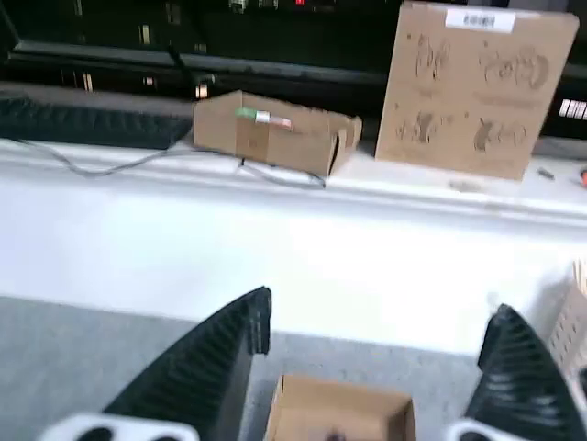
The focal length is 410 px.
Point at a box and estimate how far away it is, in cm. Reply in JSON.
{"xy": [339, 406], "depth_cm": 50.3}
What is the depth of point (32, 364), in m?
0.53
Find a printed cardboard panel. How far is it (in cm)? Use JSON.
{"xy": [477, 87], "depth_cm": 48.4}
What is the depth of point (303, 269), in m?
0.59
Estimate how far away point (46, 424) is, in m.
0.46
